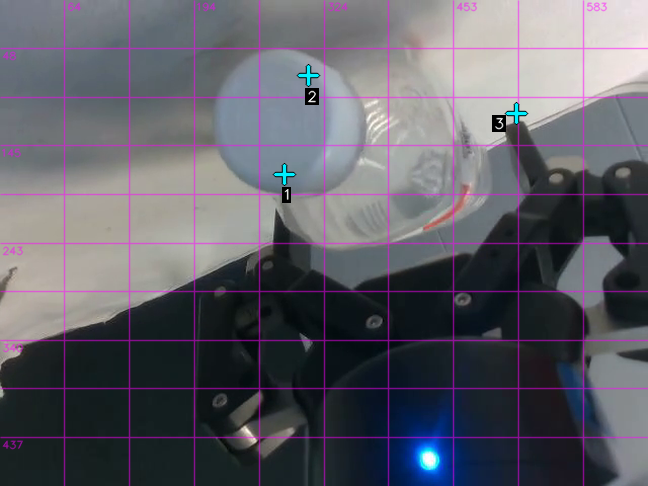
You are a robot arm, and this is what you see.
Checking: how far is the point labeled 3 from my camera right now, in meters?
0.493 m

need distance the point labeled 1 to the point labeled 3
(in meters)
0.401 m

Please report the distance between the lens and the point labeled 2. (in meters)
0.133 m

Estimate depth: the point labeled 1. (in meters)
0.138 m

